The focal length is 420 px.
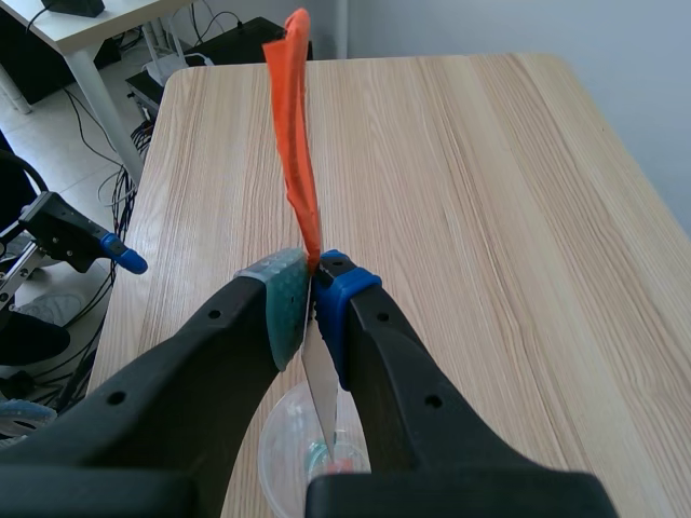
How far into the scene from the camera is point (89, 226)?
285 millimetres

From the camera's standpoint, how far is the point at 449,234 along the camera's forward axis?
0.455 meters

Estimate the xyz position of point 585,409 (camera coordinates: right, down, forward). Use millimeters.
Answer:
(194, 127, 347)

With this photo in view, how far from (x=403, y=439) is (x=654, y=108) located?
2.960 feet

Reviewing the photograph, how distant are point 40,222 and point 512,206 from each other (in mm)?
439

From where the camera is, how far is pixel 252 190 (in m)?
0.489

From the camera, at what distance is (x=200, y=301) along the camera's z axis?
0.405 metres

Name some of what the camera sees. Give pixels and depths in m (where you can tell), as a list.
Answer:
- orange ribbon (295, 141): 0.105 m
- thin plate (321, 392)

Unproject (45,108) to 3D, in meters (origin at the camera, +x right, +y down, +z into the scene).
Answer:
(-1.234, -0.598, 1.676)

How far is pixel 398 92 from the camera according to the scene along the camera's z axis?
59.9 cm

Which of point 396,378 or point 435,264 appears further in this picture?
point 435,264

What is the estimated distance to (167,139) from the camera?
21.17 inches

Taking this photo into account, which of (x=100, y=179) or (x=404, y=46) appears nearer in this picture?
(x=404, y=46)

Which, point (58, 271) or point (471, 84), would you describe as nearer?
point (471, 84)

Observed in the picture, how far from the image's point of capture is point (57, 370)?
1.029 meters

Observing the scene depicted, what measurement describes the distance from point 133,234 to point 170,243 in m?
0.044

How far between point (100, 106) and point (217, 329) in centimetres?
85.4

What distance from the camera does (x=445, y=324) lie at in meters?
0.394
